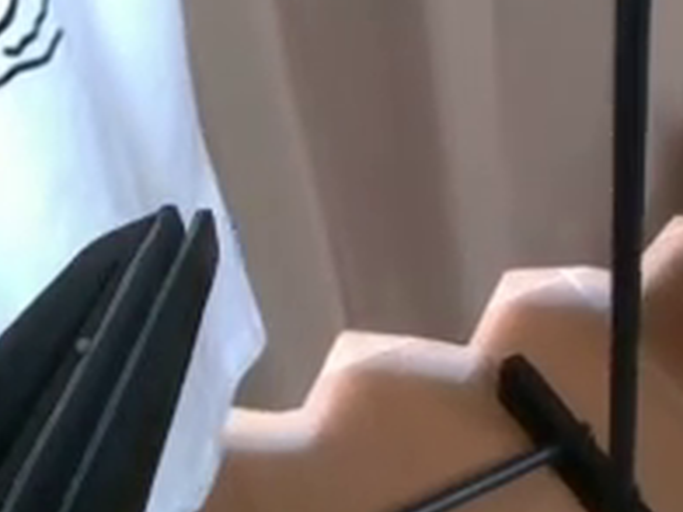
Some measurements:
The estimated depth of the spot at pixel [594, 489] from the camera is forty inches.
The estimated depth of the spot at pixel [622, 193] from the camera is twenty-nine inches.
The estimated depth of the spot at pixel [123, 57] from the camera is twenty-five inches.
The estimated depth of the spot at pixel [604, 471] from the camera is thirty-nine inches.
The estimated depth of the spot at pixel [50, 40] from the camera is twenty-one inches.
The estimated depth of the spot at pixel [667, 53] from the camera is forty-two inches.
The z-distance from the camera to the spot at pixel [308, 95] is thirty-nine inches.
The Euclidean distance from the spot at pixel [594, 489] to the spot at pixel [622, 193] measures fourteen inches.
